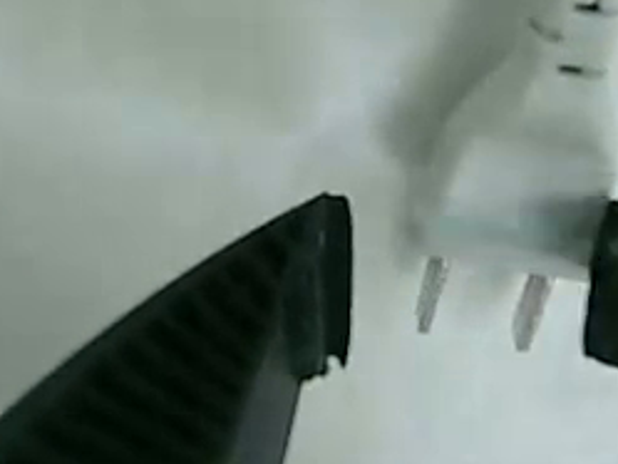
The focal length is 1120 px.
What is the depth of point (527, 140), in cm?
12.3
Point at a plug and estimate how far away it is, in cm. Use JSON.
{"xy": [517, 177], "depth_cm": 12.4}
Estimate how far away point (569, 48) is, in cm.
11.8
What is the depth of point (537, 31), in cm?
12.1
